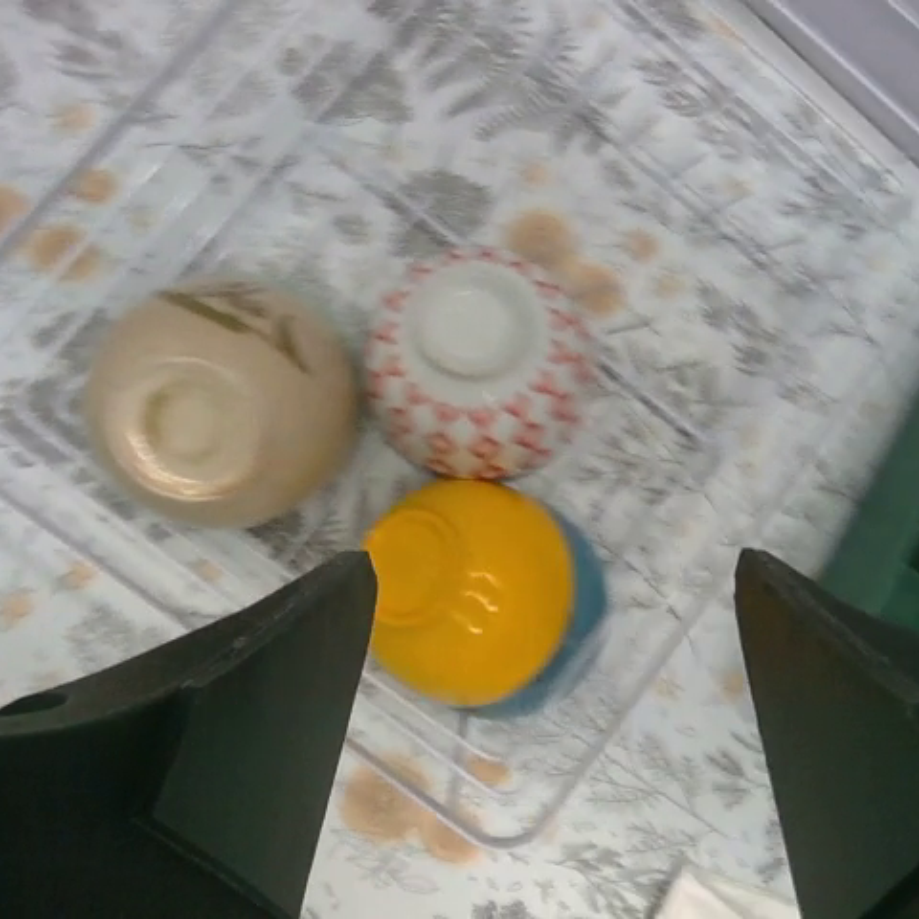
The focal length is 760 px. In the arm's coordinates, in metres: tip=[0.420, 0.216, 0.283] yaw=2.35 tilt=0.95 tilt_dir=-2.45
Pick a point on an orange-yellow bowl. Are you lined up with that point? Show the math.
Orange-yellow bowl: pixel (468, 584)
Where the gripper would land if lowered straight down: (503, 542)
Gap right in the image: about -0.016 m
Gap up in the image: about -0.018 m
Image right, in the arm's axes = (cos(yaw), sin(yaw)) = (cos(2.35), sin(2.35)) = (-0.703, 0.711)
Image up, in the arm's axes = (-sin(yaw), cos(yaw)) = (-0.711, -0.703)
Move = gap right * image right + gap up * image up = -0.016 * (-0.703, 0.711) + (-0.018) * (-0.711, -0.703) = (0.024, 0.001) m
Goal = tip + move = (0.420, 0.216) + (0.024, 0.001) = (0.444, 0.217) m
Distance to move = sqrt(0.024^2 + 0.001^2) = 0.024 m
Lined up (within 0.02 m)? 0.024 >= 0.02, so no
